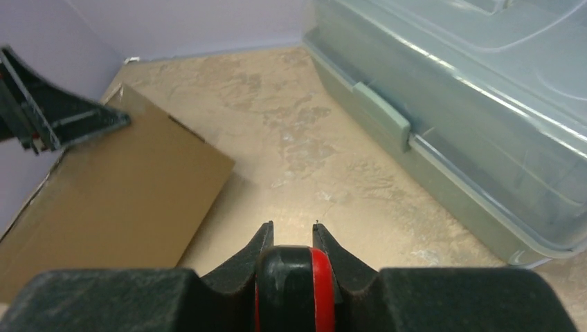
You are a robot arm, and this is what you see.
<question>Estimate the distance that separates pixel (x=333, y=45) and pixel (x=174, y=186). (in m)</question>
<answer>It's about 0.284 m.</answer>
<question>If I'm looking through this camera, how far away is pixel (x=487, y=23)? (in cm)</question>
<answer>Depth: 25.2 cm.</answer>
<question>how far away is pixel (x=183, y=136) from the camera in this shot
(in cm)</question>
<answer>39.5 cm, roughly.</answer>
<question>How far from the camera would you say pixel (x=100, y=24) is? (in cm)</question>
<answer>I'd estimate 74.4 cm.</answer>
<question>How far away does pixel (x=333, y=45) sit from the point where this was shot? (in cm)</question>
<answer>About 40.9 cm.</answer>
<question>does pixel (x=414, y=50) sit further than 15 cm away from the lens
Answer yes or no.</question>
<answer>Yes.</answer>
